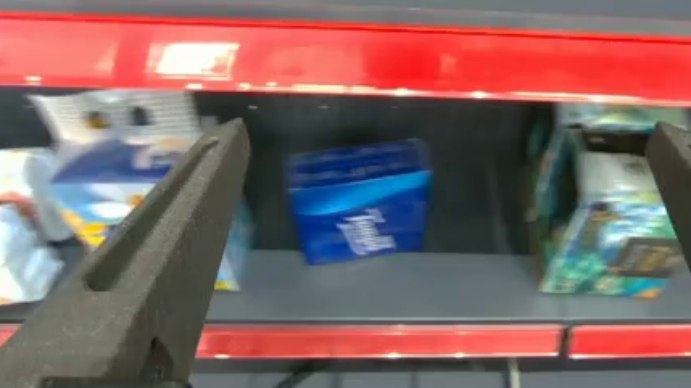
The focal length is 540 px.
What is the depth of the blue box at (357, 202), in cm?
58.0
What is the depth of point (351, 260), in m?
0.66
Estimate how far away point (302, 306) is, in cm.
61.8
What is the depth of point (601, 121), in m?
0.55
